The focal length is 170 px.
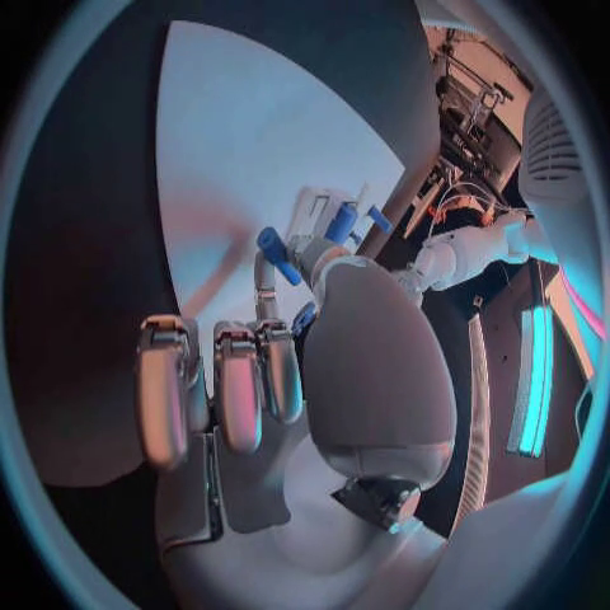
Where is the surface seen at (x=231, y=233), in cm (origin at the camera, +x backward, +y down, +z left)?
(-11.1, -4.0, 4.8)

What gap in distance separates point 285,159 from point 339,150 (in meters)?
0.061

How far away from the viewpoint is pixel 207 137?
0.060 m

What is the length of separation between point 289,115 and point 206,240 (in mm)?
82

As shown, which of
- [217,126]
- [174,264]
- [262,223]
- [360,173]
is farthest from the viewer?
[360,173]

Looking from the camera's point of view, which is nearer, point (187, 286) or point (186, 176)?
point (186, 176)

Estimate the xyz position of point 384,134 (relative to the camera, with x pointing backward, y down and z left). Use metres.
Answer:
(-0.151, -0.160, -0.098)

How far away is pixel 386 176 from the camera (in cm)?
23.3

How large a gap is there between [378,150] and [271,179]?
0.152 m

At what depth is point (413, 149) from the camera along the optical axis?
24.0 centimetres

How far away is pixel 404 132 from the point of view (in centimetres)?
17.6

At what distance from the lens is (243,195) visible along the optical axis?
0.322 feet

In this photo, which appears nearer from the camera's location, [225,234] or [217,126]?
[217,126]

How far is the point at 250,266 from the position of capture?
15.0cm

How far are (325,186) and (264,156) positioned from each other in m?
0.078

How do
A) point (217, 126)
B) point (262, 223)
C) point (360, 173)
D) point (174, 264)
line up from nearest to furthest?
point (217, 126) → point (174, 264) → point (262, 223) → point (360, 173)

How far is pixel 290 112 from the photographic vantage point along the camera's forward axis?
0.257 ft

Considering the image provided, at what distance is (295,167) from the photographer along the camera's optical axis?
0.112 metres

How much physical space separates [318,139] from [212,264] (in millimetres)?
109

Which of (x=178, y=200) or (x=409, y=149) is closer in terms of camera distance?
(x=178, y=200)

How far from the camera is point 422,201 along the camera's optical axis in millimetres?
1314

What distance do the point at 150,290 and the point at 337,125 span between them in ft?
0.548

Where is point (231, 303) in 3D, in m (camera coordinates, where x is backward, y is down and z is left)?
(-0.162, -0.001, 0.068)
